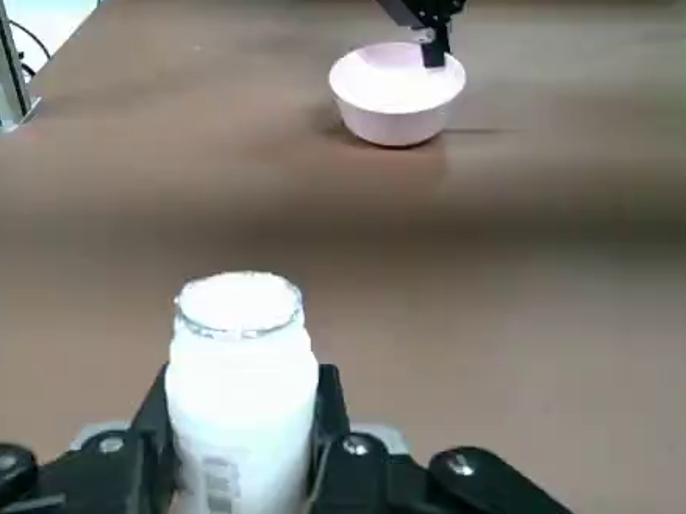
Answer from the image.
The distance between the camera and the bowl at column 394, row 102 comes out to 53 centimetres.
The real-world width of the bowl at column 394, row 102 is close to 11 centimetres.
